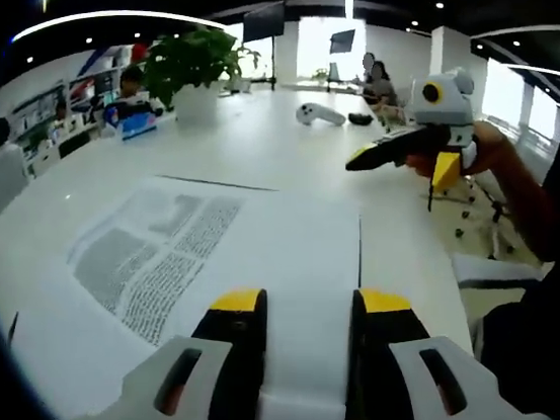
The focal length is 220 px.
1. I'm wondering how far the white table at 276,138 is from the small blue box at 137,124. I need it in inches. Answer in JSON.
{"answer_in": 20.2}
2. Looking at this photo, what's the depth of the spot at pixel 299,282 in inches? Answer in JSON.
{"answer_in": 5.4}
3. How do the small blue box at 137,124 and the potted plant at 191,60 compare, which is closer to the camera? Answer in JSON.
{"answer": "potted plant"}
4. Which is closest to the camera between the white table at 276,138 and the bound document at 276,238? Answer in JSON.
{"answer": "bound document"}
